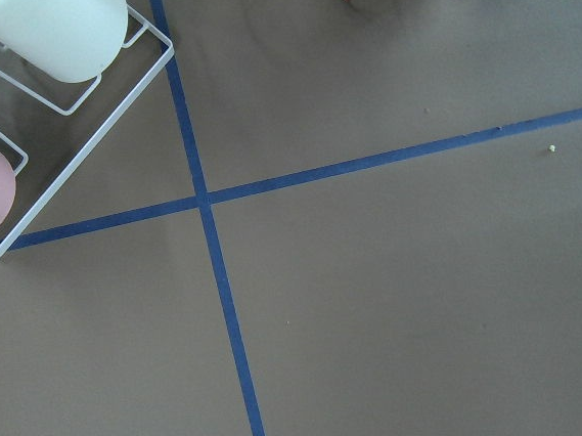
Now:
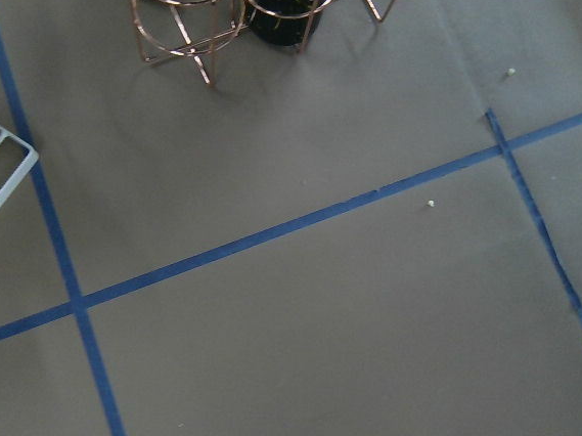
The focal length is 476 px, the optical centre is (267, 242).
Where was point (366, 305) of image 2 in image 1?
[472, 238]
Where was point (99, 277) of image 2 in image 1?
[223, 177]
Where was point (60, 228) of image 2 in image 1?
[191, 126]
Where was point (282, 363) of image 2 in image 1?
[384, 281]
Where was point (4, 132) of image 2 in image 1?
[146, 23]
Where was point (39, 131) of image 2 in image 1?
[176, 26]
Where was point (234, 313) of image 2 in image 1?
[345, 228]
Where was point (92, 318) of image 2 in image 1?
[214, 214]
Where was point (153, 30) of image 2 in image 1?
out of view
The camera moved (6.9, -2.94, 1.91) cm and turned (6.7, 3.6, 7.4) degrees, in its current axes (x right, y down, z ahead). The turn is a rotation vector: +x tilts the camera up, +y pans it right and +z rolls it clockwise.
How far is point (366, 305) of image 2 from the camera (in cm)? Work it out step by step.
In image 1: (472, 238)
Lens distortion: small
Corrected for the turn = (472, 238) rotated by (-6.7, -3.6, -7.4) degrees = (439, 269)
Parallax in x = 439 − 366 = 73 px
Pixels from centre = 439 − 267 = 172 px
Depth = (focal length × move right − pixels from centre × move ahead) ÷ parallax = (476 × 6.9 − 172 × 1.91) ÷ 73 = (3284.4 − 328.52) ÷ 73 = 2955.88 ÷ 73 = 40.5 cm
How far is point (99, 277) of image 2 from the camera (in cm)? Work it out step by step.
In image 1: (223, 177)
Lens distortion: small
Corrected for the turn = (223, 177) rotated by (-6.7, -3.6, -7.4) degrees = (189, 241)
Parallax in x = 189 − 99 = 90 px
Pixels from centre = 189 − 267 = -78 px
Depth = (focal length × move right − pixels from centre × move ahead) ÷ parallax = (476 × 6.9 − (-78) × 1.91) ÷ 90 = (3284.4 − (-148.98)) ÷ 90 = 3433.38 ÷ 90 = 38.1 cm
